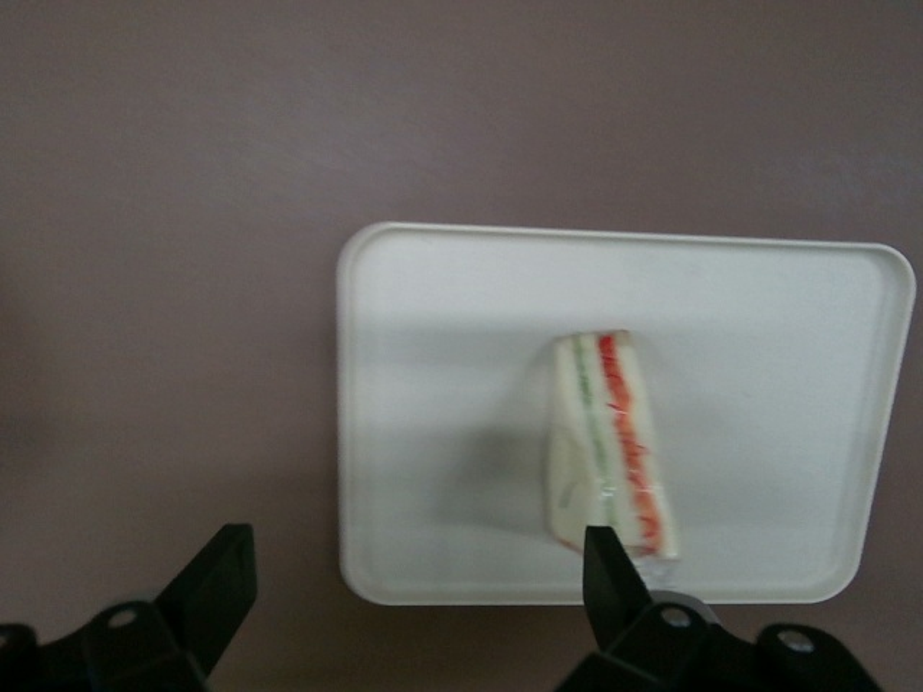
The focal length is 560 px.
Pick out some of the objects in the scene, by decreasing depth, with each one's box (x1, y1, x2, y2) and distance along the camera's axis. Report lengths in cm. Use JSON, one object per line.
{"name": "white plastic tray", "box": [339, 223, 914, 604], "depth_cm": 38.4}
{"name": "wrapped sandwich", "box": [547, 330, 678, 562], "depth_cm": 31.0}

